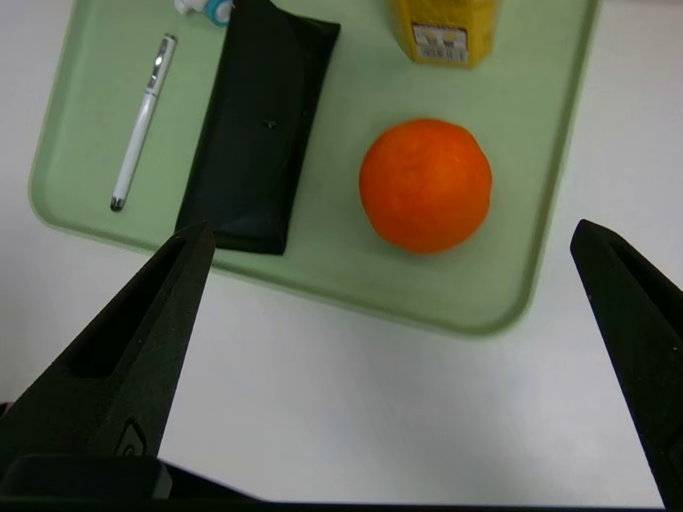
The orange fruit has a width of 6.7 cm.
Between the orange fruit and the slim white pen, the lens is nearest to the orange fruit.
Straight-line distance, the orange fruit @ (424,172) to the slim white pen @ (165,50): 24.0 cm.
